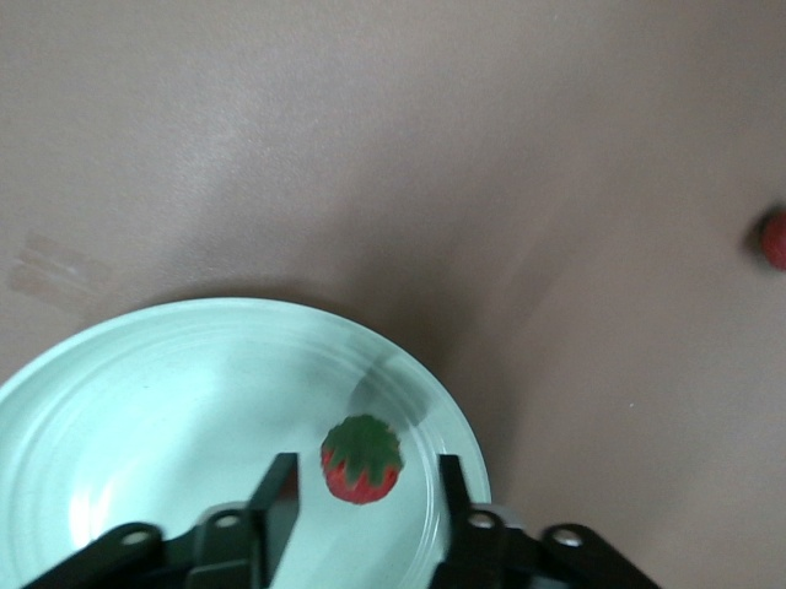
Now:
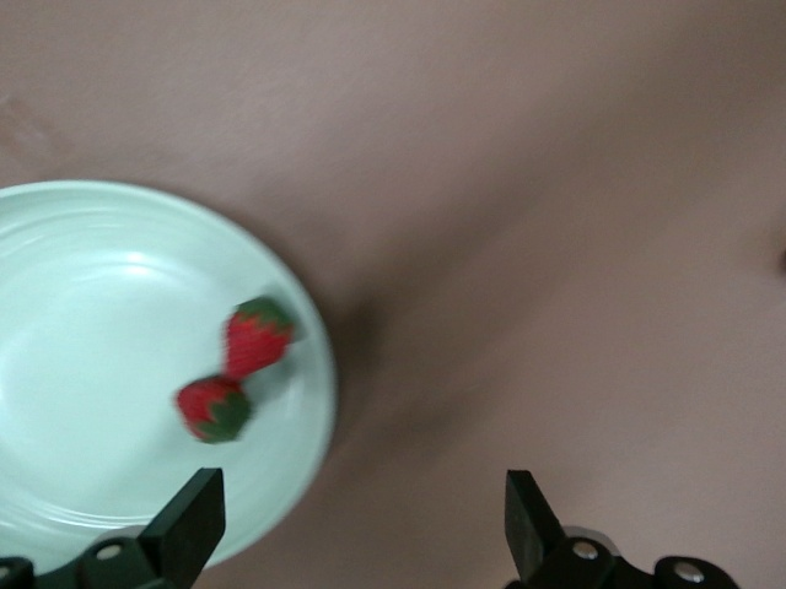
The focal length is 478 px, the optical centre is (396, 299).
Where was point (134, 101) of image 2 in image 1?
[162, 196]
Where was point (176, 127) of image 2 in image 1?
[216, 211]
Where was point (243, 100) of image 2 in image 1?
[283, 154]
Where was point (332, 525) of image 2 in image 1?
out of view
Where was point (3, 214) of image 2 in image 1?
[58, 374]
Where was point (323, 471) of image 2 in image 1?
hidden
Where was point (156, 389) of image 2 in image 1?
hidden
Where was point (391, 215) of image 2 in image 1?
[488, 235]
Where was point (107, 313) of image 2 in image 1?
[200, 447]
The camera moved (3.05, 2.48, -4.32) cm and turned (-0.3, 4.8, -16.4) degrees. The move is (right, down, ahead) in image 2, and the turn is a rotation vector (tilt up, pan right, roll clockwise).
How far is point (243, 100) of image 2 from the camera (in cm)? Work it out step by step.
In image 1: (283, 154)
Lens distortion: small
Corrected for the turn = (283, 154) rotated by (0.3, -4.8, 16.4) degrees = (288, 116)
Shift in x = 288 − 243 = 45 px
Pixels from centre = 288 − 396 = -108 px
Depth = (focal length × move right − pixels from centre × move ahead) / shift = (478 × 3.05 − (-108) × (-4.32)) / 45 = (1457.9 − 466.56) / 45 = 991.34 / 45 = 22.0 cm
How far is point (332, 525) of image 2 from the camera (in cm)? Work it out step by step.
In image 1: out of view, so can't triangulate
Depth by eye ≈ 27.9 cm
